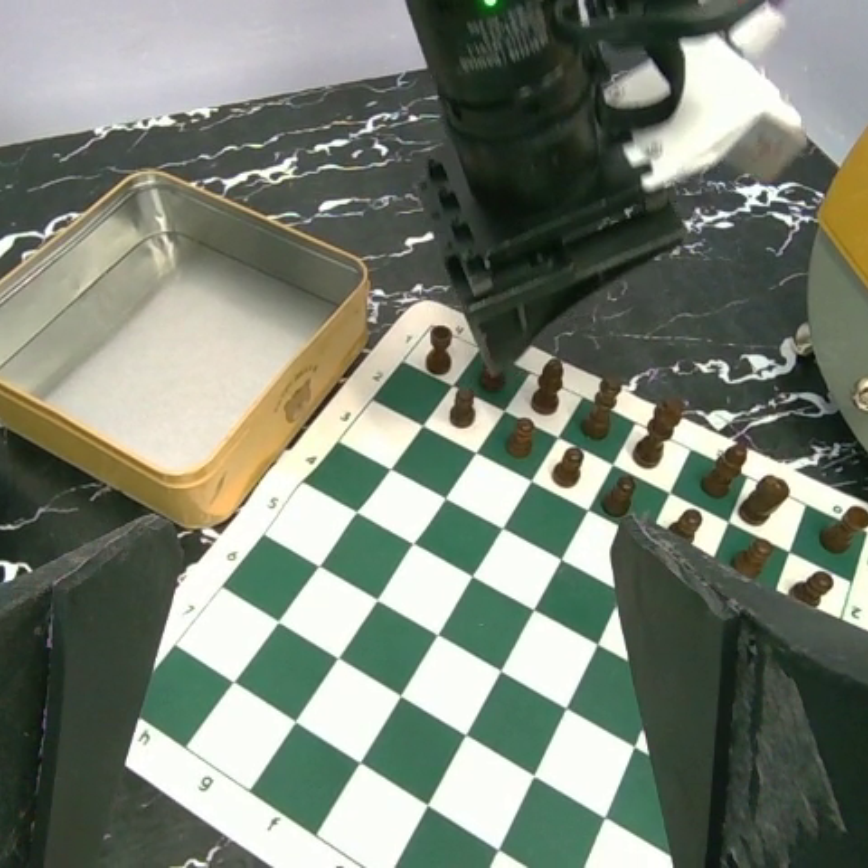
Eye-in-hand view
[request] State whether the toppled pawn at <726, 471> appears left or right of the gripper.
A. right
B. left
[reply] A.
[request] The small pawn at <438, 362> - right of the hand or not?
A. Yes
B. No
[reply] A.
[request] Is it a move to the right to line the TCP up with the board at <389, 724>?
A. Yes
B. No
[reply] B.
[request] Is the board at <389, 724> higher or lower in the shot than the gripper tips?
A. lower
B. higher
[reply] A.
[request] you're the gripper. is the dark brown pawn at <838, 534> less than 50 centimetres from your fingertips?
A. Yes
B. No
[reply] A.
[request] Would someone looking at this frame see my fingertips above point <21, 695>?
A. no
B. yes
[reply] B.
